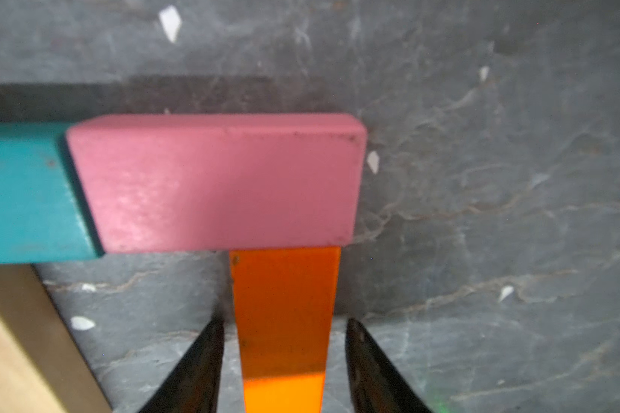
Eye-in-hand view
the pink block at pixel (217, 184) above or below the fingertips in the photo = above
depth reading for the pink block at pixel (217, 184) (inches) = 2
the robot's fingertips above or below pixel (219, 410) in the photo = above
